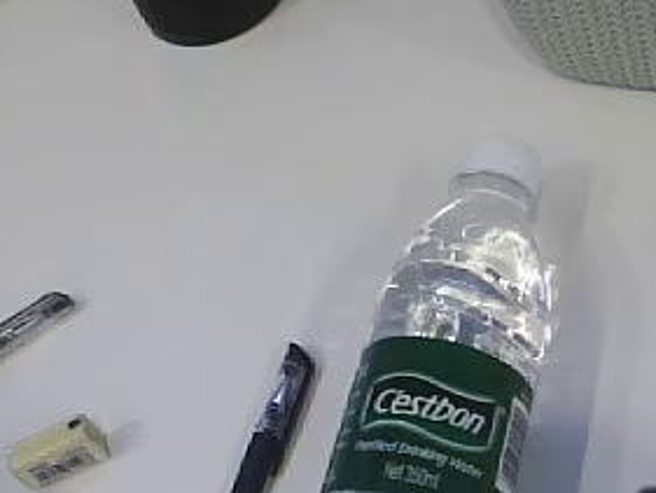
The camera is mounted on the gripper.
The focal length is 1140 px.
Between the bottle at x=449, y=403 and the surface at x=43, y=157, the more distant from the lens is the surface at x=43, y=157.
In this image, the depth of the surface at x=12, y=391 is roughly 47.4 centimeters.
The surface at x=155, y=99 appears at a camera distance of 54.5 centimeters.
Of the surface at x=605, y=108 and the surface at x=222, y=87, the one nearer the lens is the surface at x=605, y=108.
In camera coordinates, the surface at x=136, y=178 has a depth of 52.0 centimeters.
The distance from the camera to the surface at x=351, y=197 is 47.8 centimeters.
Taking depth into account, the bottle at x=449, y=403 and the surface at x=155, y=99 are 25.8 centimeters apart.
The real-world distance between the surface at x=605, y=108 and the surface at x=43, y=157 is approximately 26.0 centimeters.
